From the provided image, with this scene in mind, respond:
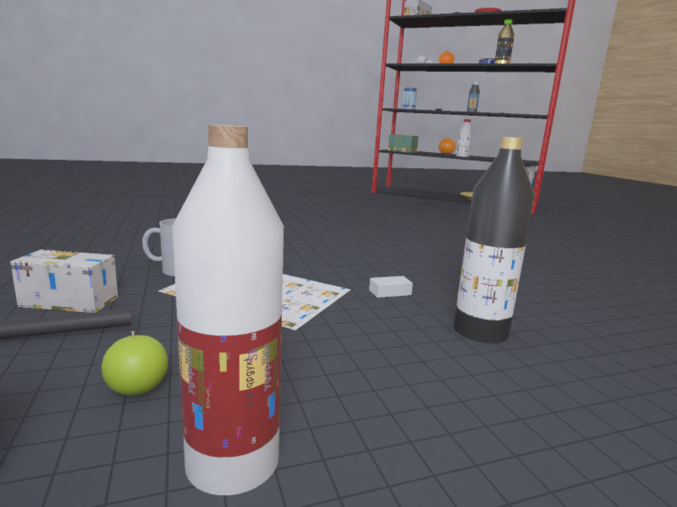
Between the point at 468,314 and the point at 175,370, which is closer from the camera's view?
the point at 175,370

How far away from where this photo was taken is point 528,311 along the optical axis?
0.824 metres

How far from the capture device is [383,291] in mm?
847

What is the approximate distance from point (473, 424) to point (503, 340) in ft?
0.770

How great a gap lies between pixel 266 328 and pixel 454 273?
73.1cm

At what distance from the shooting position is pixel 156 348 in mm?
512

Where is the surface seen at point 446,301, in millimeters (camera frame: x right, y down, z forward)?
(207, 92, 849)

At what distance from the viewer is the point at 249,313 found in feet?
1.129

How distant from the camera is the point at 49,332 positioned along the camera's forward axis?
631 mm

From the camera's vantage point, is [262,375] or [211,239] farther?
[262,375]

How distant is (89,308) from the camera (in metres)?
0.712

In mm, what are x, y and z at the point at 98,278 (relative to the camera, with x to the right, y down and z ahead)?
(-388, 40, 716)

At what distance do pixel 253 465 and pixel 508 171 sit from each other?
503 mm

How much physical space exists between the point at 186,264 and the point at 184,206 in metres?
0.045

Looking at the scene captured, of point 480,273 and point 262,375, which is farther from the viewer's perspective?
point 480,273

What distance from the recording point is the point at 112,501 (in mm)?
374

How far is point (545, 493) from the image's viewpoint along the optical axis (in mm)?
409
